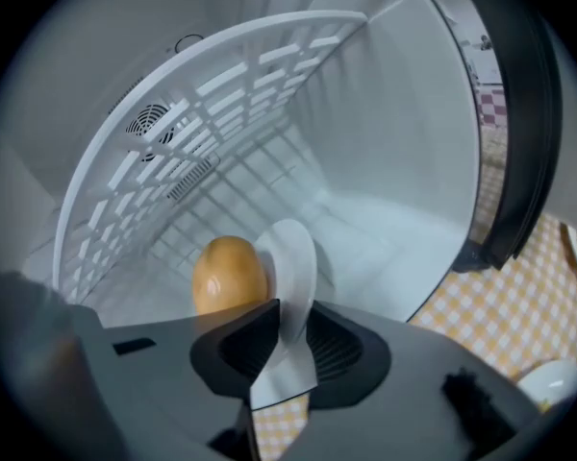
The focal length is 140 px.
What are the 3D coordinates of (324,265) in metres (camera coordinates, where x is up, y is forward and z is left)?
(-0.038, 0.152, -0.039)

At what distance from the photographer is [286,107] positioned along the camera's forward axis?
0.167 meters

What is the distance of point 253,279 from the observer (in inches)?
4.50

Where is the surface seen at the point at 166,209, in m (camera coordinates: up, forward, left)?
(0.030, 0.179, 0.181)

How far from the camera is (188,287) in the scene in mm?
233

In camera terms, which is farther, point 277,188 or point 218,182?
point 277,188

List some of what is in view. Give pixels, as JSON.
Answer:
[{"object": "plate", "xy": [294, 254]}]

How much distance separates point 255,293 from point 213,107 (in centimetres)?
14.1

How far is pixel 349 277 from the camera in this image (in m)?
0.126

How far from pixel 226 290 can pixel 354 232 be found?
142 mm

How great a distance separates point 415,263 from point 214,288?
16.7 centimetres

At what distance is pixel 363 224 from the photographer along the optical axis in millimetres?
157

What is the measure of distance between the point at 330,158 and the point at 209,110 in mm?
162

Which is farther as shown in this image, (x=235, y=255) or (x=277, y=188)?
(x=277, y=188)

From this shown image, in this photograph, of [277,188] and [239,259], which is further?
[277,188]

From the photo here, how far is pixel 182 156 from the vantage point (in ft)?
0.339

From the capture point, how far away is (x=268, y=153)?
0.197 m

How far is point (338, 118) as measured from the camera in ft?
0.398
